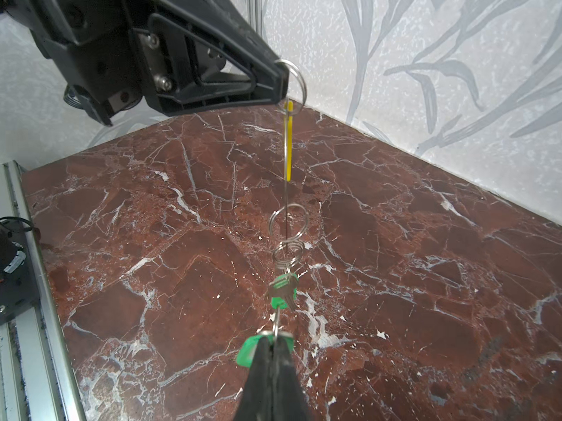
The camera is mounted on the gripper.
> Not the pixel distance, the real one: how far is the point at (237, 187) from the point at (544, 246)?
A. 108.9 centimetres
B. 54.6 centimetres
B. 54.6 centimetres
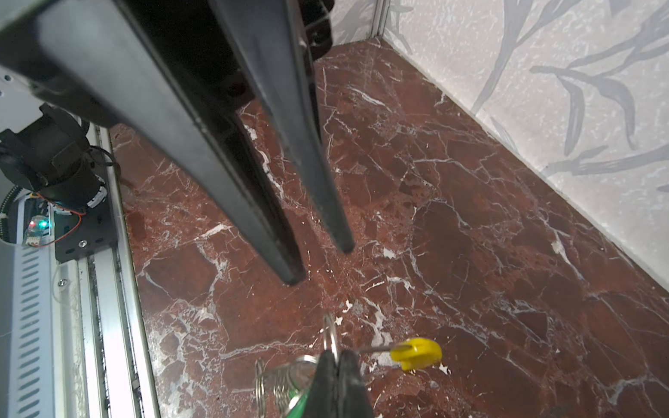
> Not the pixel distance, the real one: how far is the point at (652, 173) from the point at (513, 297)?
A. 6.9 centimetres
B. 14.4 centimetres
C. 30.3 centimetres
C. 30.3 centimetres
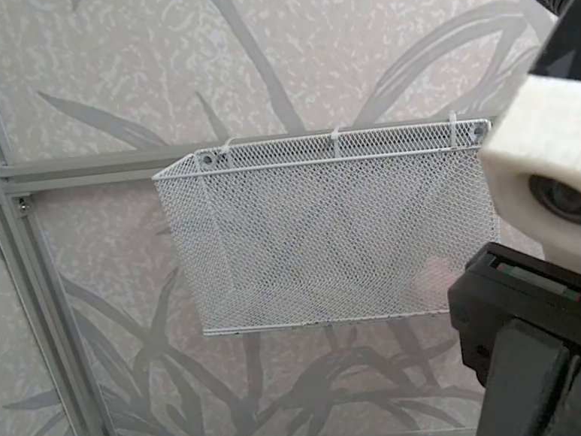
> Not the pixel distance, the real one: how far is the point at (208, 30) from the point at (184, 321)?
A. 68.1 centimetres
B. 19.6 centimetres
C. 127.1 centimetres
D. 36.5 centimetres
D. 36.5 centimetres
